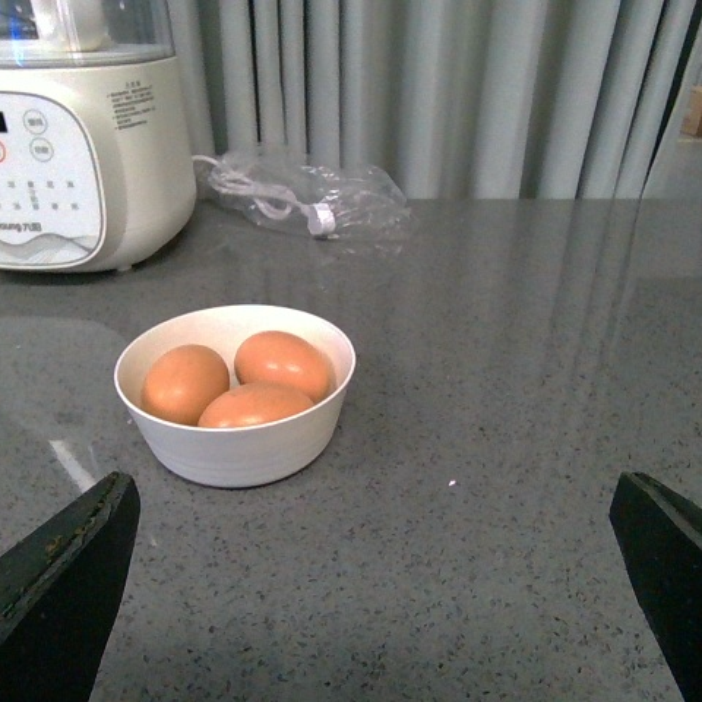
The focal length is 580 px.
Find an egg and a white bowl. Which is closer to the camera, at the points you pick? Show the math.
Egg: pixel (275, 357), depth ≈ 30.0 cm
White bowl: pixel (246, 457), depth ≈ 25.3 cm
Compare the depths: 25.3 < 30.0
Closer: white bowl
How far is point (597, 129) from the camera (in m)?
0.675
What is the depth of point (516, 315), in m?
0.431
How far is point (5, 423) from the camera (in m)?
0.324
